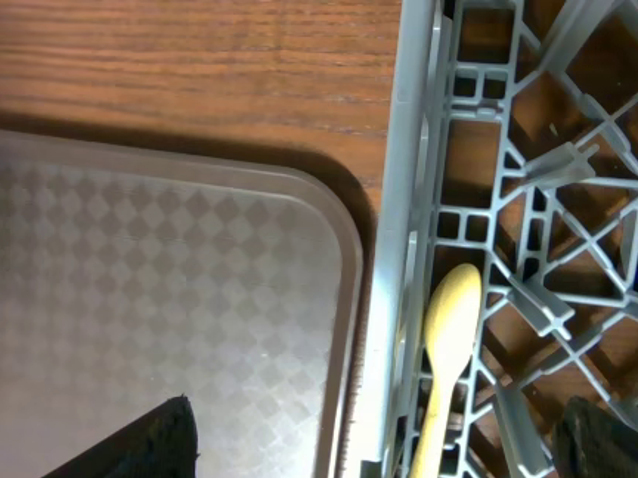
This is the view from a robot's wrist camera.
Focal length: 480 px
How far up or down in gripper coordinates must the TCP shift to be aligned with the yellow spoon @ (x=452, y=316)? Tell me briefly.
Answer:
Go 4.0 cm down.
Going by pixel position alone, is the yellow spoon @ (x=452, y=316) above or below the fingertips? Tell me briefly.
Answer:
The yellow spoon @ (x=452, y=316) appears above the fingertips in the image.
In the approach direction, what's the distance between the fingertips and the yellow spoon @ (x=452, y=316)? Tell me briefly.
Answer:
11.4 cm from the fingertips.
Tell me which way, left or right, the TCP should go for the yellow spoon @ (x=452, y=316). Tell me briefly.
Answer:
Pretty sure it's right.
